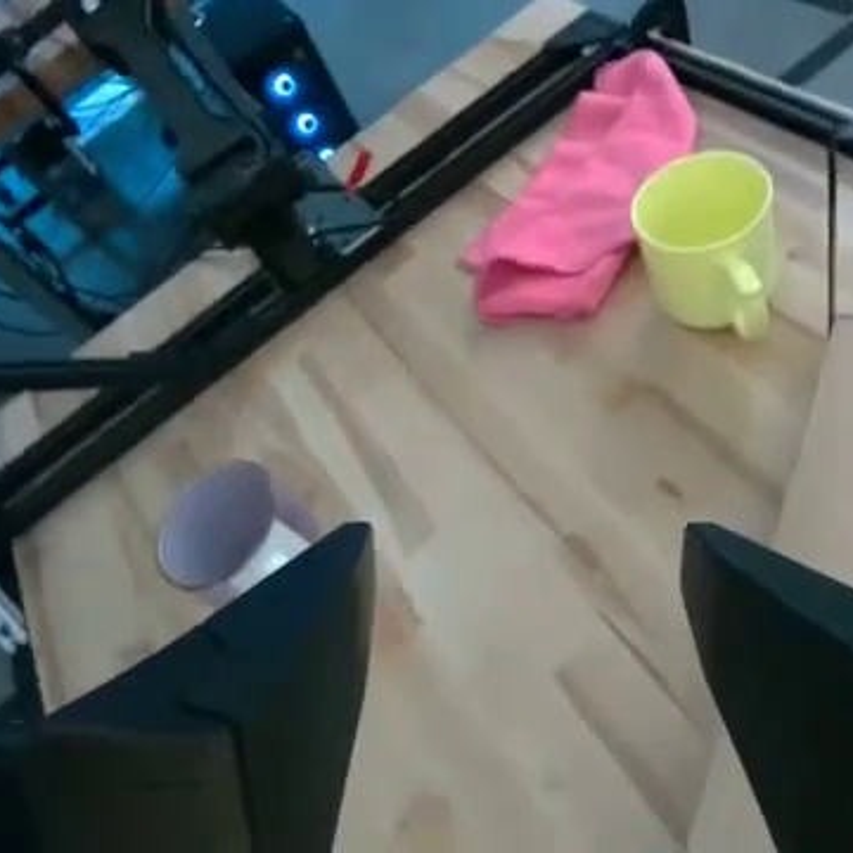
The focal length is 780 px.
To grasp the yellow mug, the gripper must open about 8.0 cm.
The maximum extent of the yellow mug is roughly 11.3 cm.
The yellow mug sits 51.2 cm from the camera.
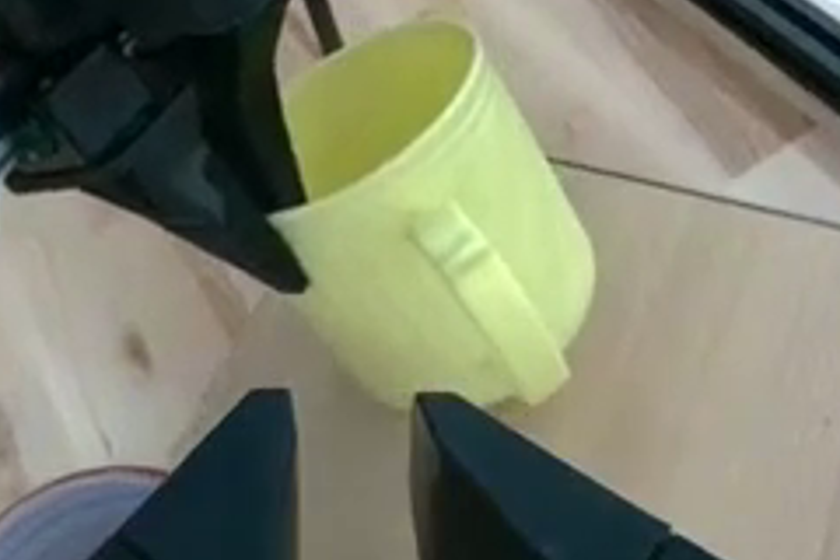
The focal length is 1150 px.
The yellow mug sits 28.4 cm from the camera.
